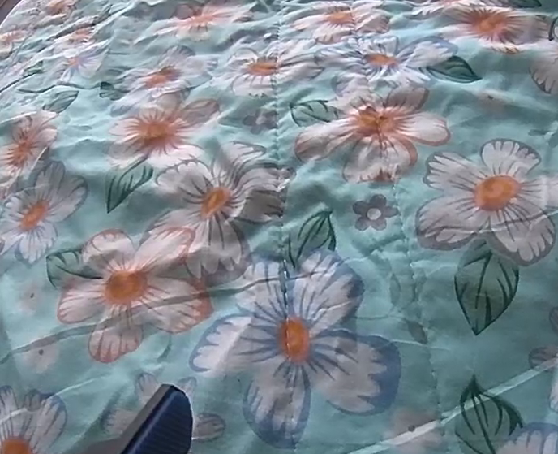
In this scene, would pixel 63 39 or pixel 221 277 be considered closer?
pixel 221 277

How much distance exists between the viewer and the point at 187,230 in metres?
0.215

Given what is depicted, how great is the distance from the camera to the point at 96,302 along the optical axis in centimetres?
20.1

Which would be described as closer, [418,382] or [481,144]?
[418,382]

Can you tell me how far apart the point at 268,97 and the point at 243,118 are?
0.020 metres

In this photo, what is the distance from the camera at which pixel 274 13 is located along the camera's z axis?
0.332 m

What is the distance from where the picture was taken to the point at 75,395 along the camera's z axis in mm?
176

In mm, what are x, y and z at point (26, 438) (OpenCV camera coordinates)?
(-106, 80, 170)

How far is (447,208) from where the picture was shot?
0.630ft

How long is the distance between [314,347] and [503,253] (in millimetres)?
79

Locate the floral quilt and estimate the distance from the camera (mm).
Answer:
(307,162), 225 mm

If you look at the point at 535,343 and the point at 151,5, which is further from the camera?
the point at 151,5

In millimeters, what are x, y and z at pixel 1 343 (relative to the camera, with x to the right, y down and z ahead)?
(-132, 50, 201)

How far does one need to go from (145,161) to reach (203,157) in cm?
3.3

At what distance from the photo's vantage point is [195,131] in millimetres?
257

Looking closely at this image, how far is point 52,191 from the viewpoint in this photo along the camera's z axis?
0.257 m

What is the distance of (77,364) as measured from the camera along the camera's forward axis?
18.4 centimetres

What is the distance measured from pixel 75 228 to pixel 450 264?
0.573ft
